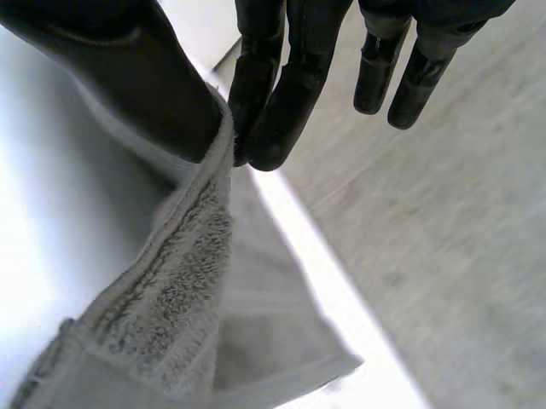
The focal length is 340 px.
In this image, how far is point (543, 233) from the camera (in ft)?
1.570

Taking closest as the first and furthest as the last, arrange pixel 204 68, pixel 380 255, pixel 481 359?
pixel 481 359 < pixel 380 255 < pixel 204 68

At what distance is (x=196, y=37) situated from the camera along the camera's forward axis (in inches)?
35.69

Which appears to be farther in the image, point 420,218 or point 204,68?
point 204,68

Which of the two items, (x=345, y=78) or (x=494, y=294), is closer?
(x=494, y=294)

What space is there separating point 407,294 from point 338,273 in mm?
123

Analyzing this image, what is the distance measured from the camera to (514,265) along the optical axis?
1.602 ft

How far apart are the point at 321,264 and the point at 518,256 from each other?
0.967 ft

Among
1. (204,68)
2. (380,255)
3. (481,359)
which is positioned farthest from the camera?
(204,68)

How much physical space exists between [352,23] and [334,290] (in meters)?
0.599

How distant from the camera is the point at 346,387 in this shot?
1.308 feet

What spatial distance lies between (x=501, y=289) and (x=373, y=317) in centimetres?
20.0

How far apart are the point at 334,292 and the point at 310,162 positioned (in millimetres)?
301

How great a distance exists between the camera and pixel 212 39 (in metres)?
0.932

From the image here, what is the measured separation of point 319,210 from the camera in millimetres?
698

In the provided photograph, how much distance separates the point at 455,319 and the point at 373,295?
0.131 metres

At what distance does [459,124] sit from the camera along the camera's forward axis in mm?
581

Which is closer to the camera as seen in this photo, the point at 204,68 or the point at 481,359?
the point at 481,359

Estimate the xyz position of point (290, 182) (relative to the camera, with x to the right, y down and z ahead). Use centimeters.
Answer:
(4.6, -4.3, 75.8)

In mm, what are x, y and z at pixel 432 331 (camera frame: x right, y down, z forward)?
(256, 206, 528)

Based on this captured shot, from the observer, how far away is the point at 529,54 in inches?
21.43

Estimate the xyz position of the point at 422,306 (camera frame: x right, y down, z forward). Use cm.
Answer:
(24.9, 17.1, 54.5)

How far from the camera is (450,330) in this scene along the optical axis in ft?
1.687
